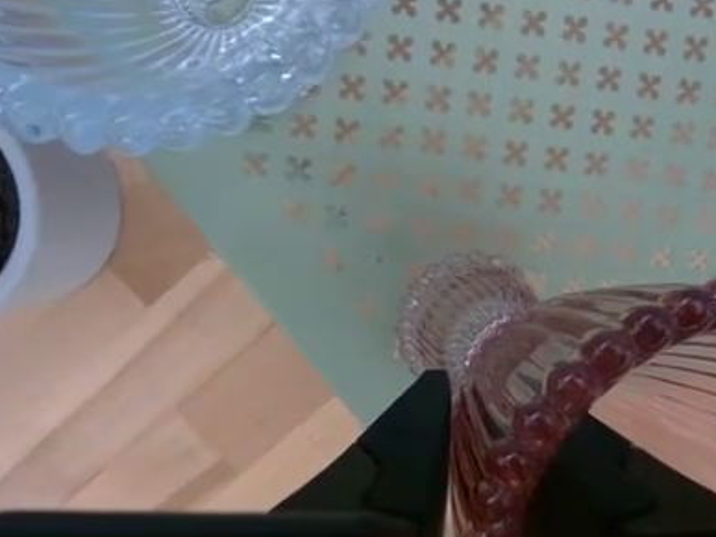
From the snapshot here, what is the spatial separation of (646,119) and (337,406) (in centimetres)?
20.7

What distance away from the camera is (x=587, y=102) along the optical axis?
15.8 cm

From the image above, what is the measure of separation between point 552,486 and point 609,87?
0.122m

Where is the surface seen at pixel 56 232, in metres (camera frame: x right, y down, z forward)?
(-0.116, -0.014, 0.245)

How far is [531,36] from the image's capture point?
0.157 meters

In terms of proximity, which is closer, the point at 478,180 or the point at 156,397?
the point at 478,180

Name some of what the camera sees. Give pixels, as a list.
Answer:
- clear glass goblet [135,28]
- pink ribbed glass goblet-shaped holder [689,387]

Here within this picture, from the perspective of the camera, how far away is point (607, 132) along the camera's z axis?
158mm

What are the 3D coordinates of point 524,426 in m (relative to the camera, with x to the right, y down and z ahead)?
(0.023, 0.022, 0.081)

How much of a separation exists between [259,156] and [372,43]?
0.042m

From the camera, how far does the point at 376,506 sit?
0.193 feet

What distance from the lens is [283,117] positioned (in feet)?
0.526

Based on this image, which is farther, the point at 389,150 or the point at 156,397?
the point at 156,397

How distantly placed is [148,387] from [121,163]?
11.1cm

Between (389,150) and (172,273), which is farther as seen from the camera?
(172,273)

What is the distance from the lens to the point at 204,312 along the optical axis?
1.001ft

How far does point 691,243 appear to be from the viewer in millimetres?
160

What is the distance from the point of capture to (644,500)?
5.7cm
